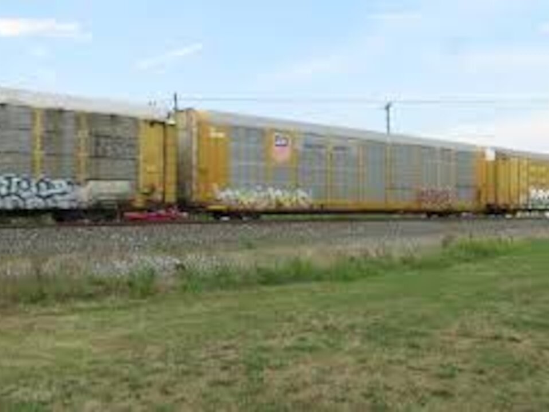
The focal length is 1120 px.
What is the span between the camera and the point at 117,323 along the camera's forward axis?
1253cm

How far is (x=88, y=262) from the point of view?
1804 centimetres

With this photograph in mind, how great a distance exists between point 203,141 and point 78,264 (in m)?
14.2

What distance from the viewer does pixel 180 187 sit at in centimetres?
3181

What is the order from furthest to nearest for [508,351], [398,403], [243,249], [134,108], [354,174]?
[354,174] > [134,108] > [243,249] > [508,351] > [398,403]

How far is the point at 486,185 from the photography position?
157 feet

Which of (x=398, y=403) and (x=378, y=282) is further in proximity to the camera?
(x=378, y=282)

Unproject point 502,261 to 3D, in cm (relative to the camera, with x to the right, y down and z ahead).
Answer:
(487, 119, 2408)

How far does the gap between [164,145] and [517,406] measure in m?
22.6

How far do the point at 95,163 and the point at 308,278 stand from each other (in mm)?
10232

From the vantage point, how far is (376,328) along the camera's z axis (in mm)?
11587

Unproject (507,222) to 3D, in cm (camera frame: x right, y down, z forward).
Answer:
(815, 57, 3938)

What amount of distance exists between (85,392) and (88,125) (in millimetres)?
20076

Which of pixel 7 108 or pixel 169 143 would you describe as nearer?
pixel 7 108

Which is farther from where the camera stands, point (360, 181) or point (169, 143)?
point (360, 181)

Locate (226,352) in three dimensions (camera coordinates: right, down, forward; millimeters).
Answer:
(-436, 1324, 10077)

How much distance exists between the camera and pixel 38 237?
20.7 meters

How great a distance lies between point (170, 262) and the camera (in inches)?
738

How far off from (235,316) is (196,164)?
61.2 feet

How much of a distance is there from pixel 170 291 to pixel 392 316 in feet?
16.5

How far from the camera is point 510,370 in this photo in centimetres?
966

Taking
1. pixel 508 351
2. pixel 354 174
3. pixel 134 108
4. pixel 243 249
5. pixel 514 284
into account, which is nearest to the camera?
pixel 508 351

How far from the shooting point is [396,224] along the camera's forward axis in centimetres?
3225
